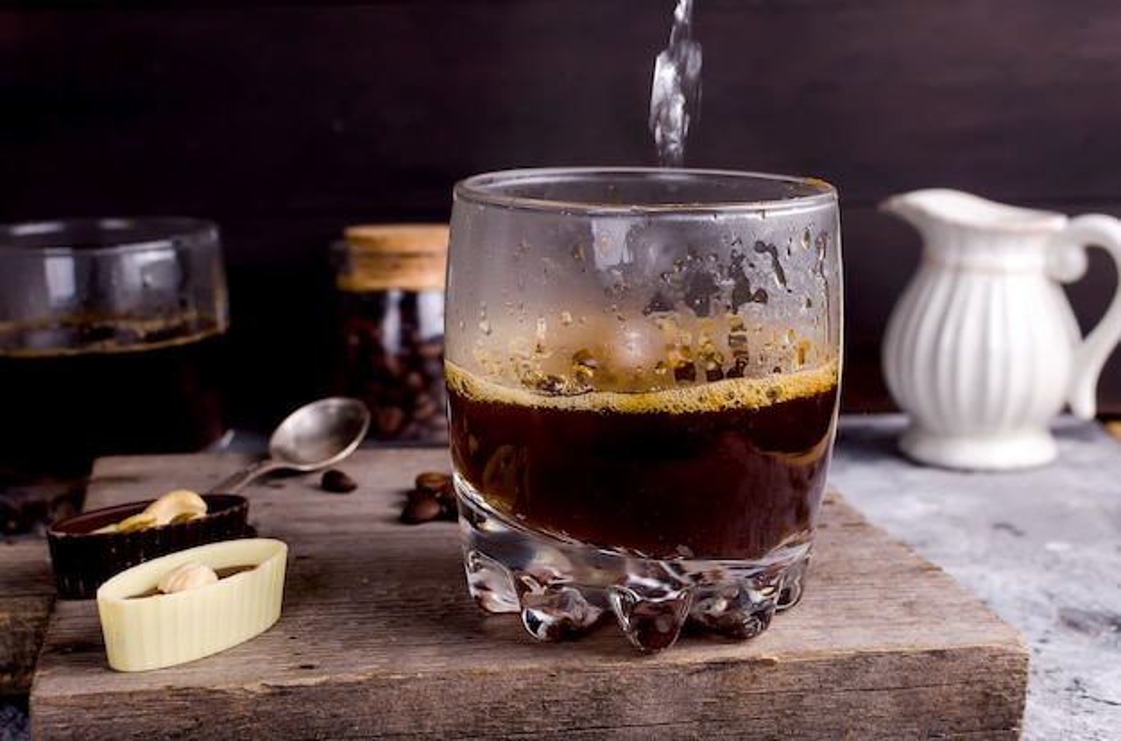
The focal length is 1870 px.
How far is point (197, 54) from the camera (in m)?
0.581
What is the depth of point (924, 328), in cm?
55.8
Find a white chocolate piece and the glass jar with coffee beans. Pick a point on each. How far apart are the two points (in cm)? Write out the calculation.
White chocolate piece: at (192, 609), depth ~ 36.1 cm
Glass jar with coffee beans: at (393, 328), depth ~ 54.4 cm
Offset in the image plane ~ 6.2 cm
Depth offset = 54.4 - 36.1 = 18.3 cm
Total distance = sqrt(offset in the image plane**2 + depth offset**2) = sqrt(6.2**2 + 18.3**2) = 19.3 cm
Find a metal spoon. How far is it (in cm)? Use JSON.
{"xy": [308, 441], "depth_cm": 49.4}
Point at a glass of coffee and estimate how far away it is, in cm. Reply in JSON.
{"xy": [641, 394], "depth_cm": 35.7}
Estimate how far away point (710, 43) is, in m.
0.591
